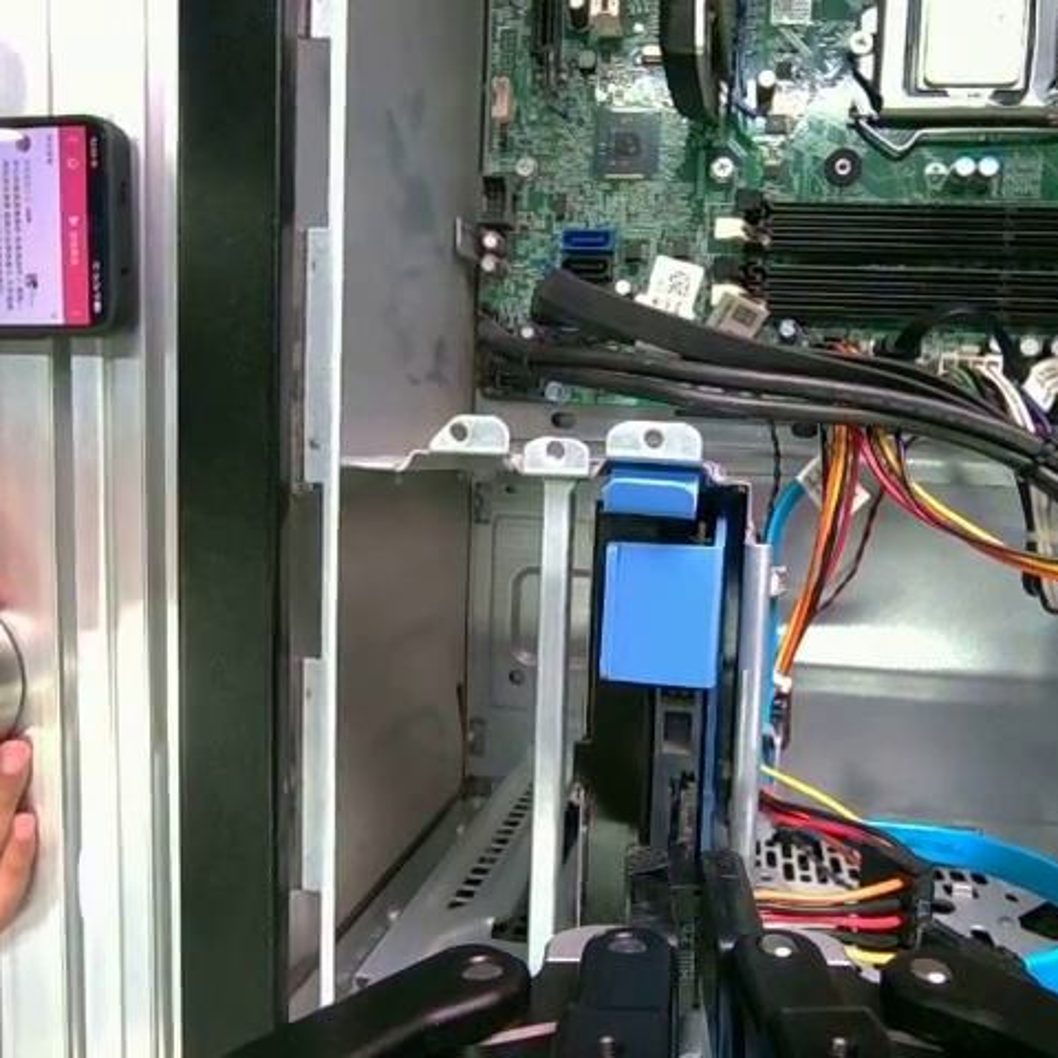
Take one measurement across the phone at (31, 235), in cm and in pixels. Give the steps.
Physical size: about 8.0 cm
Endpoints: (31, 117), (31, 336)
Size in pixels = 336 - 117 = 219 px
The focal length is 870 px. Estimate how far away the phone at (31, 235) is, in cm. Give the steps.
Depth = focal length * physical size / size in pixels = 870 * 8.0 / 219 = 31.8 cm
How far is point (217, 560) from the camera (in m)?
0.152
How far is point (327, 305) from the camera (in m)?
0.153
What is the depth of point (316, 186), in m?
0.151
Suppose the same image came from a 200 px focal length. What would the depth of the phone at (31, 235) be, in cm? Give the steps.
Depth = focal length * physical size / size in pixels = 200 * 8.0 / 219 = 7.3 cm
